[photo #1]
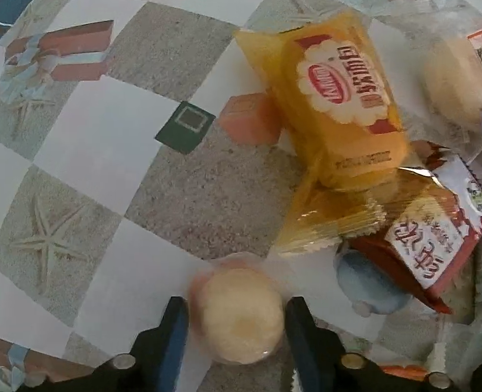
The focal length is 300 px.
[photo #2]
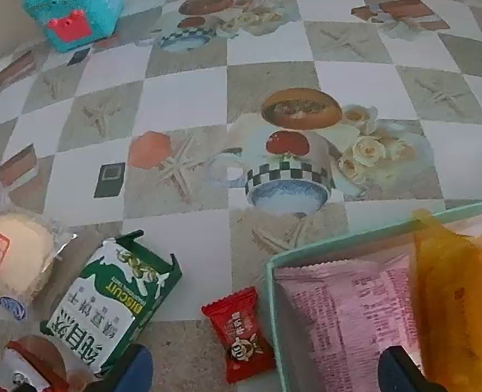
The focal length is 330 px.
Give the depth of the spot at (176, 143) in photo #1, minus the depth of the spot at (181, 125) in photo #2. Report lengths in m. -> -0.086 metres
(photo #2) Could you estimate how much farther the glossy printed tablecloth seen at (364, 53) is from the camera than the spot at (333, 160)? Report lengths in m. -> 0.046 metres
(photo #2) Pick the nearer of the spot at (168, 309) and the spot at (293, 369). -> the spot at (293, 369)
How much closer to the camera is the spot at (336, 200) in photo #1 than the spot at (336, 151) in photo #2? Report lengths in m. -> 0.092 metres
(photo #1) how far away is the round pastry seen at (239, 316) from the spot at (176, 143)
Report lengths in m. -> 0.083 metres
